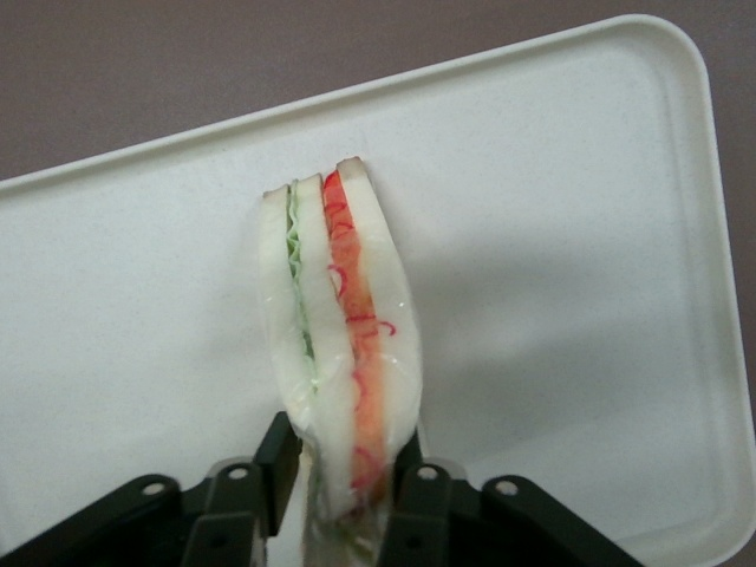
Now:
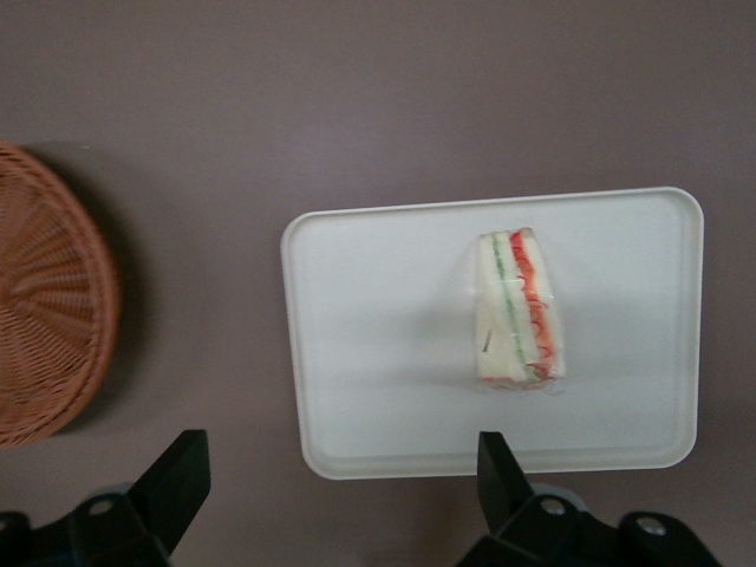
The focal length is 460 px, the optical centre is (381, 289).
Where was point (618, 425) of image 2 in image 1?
[612, 503]
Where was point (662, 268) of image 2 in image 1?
[639, 191]
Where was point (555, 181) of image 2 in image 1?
[392, 50]
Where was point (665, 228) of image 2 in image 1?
[632, 108]
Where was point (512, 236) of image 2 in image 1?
[324, 183]
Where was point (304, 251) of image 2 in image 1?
out of view
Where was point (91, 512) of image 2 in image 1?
on the gripper
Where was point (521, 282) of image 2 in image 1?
[335, 281]
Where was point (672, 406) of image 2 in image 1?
[705, 449]
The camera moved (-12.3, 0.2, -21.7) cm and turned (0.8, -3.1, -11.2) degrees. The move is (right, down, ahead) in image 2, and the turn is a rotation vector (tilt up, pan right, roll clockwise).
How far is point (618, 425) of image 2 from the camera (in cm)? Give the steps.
Match in image 1: (612, 503)
Lens distortion: small
Without the rotation = (612, 503) rotated by (-0.8, 3.1, 11.2) degrees = (597, 562)
Shift in y = 562 - 425 = 137 px
Pixels from centre = 562 - 289 = 273 px
Depth = (focal length × move down - pixels from centre × move ahead) / shift = (460 × 0.2 - 273 × (-21.7)) / 137 = (92 - (-5924.1)) / 137 = 6016.1 / 137 = 43.9 cm
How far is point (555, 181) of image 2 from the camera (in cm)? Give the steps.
Match in image 1: (392, 50)
Lens distortion: small
Without the rotation = (392, 50) rotated by (-0.8, 3.1, 11.2) degrees = (462, 66)
Shift in y = 66 - 181 = -115 px
Pixels from centre = 66 - 289 = -223 px
Depth = (focal length × move down - pixels from centre × move ahead) / shift = (460 × 0.2 - (-223) × (-21.7)) / (-115) = (92 - 4839.1) / (-115) = -4747.1 / (-115) = 41.3 cm
